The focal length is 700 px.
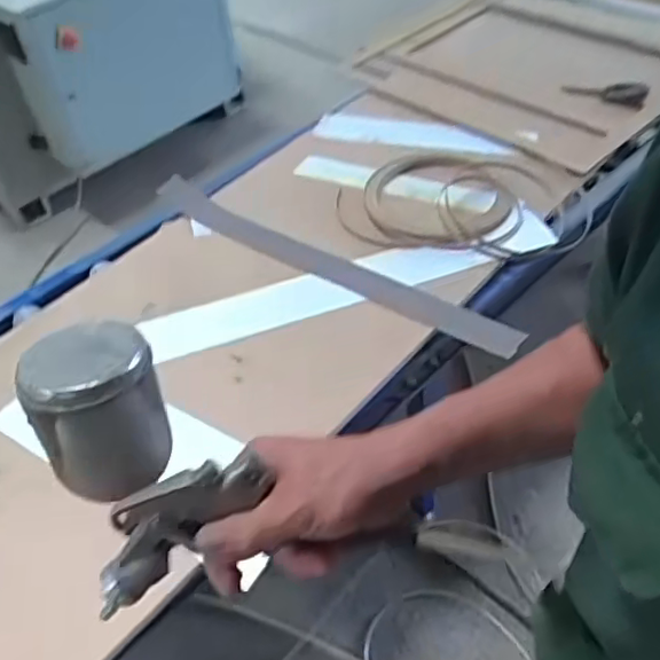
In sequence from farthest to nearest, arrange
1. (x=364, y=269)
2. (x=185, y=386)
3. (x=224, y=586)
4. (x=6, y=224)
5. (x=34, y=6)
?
(x=6, y=224) > (x=34, y=6) > (x=364, y=269) > (x=185, y=386) > (x=224, y=586)

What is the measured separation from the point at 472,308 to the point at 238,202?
560 millimetres

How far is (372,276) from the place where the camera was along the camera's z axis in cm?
127.3

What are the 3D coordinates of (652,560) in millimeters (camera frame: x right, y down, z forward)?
(139, 100, 302)

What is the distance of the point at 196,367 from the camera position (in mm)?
1115

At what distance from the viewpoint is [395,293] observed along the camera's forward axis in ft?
4.081

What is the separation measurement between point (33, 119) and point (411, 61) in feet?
4.208

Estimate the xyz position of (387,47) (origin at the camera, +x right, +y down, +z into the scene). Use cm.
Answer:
(15.3, -74.8, 185.4)

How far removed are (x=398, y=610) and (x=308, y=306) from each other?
642 millimetres

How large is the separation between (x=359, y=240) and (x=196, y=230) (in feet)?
1.085

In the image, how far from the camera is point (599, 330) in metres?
0.474

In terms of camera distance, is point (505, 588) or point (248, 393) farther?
point (505, 588)

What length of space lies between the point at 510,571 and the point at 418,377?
0.522 metres

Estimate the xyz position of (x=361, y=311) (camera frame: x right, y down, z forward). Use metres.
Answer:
(0.054, -0.032, 1.189)

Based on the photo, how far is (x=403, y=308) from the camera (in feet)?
3.945

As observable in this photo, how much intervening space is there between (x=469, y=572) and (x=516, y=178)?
81.0 centimetres

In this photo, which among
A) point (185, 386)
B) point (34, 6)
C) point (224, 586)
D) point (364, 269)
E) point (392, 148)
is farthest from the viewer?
point (34, 6)

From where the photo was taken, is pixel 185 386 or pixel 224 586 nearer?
pixel 224 586

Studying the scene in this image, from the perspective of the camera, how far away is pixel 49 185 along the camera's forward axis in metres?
2.490

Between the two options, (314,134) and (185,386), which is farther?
(314,134)

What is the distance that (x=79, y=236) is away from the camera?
265.1 centimetres

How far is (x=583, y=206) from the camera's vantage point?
1.384 m

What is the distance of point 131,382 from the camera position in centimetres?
40.2
